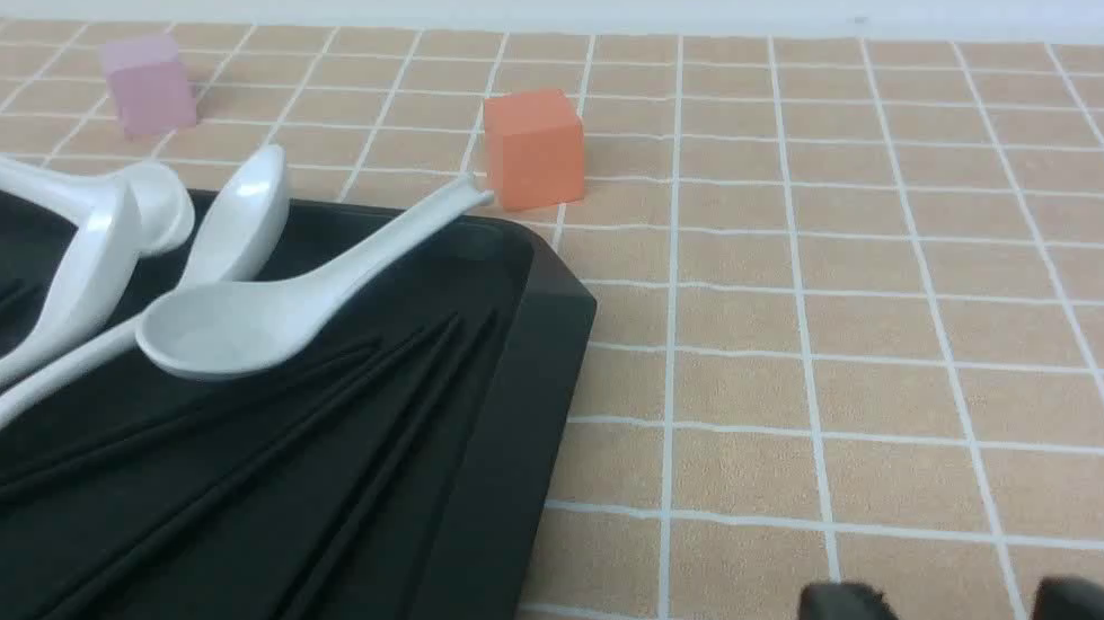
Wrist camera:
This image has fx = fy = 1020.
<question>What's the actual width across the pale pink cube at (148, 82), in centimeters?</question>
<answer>roughly 4.1cm</answer>
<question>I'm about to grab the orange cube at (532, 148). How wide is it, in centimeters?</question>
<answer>roughly 4.4cm</answer>
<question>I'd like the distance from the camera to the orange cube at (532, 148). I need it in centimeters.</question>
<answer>roughly 44.5cm</answer>
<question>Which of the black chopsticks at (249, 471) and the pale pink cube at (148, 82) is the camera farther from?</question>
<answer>the pale pink cube</answer>
